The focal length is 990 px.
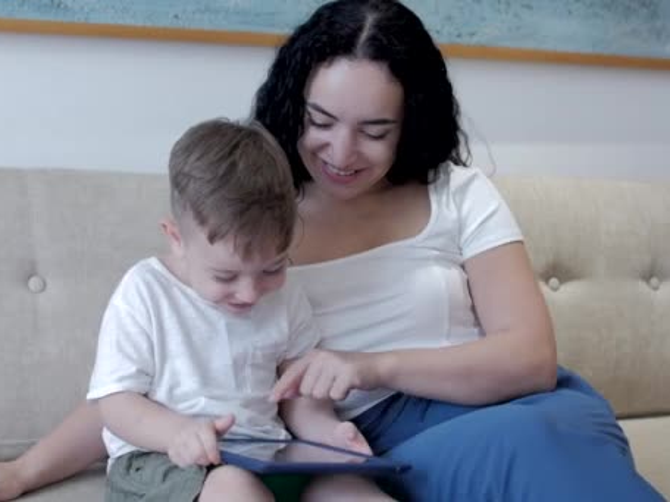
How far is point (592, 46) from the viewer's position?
7.19ft

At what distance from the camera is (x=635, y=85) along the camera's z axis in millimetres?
2269

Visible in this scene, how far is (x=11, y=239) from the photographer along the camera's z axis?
1.53 metres

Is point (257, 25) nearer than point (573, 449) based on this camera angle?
No

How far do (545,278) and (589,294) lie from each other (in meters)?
0.09

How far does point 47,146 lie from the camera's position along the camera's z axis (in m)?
1.81

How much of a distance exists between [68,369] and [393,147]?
60cm

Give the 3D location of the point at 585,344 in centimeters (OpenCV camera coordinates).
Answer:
(46, 17, 182)

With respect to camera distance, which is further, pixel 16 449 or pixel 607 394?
pixel 607 394

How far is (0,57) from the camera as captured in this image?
176cm

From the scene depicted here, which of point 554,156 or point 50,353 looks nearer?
point 50,353

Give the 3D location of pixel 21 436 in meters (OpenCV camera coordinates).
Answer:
(-0.47, 0.28, 1.48)

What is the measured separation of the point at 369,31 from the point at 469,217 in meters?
0.31

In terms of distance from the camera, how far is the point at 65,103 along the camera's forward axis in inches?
71.1

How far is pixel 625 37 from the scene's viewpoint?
222 centimetres

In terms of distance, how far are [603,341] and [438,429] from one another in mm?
698

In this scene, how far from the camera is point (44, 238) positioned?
1.56 metres

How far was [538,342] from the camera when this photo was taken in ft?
4.46

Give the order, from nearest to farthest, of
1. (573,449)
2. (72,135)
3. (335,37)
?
(573,449) < (335,37) < (72,135)

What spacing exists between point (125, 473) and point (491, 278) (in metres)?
0.58

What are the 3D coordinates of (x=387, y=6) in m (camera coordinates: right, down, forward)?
(0.08, -0.35, 1.43)

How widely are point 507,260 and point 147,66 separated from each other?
82cm

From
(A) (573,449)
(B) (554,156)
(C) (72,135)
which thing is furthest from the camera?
(B) (554,156)
